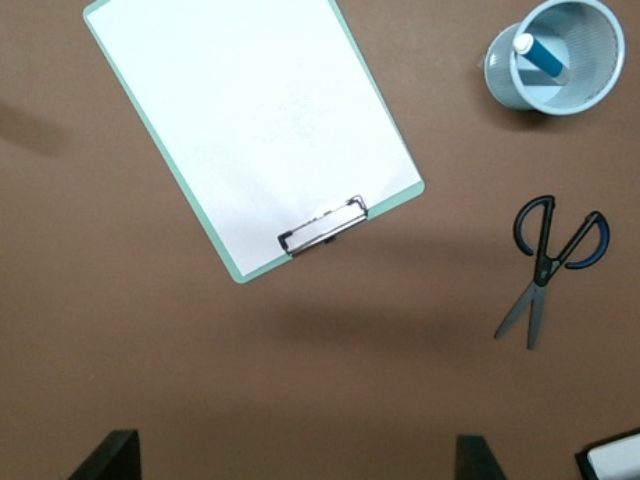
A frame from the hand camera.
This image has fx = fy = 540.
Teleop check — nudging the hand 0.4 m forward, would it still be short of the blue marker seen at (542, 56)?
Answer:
No.
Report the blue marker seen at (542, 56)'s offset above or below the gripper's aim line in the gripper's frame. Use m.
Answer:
up: 0.187
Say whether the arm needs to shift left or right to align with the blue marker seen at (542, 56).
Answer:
right
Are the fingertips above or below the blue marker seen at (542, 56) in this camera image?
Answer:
Below.
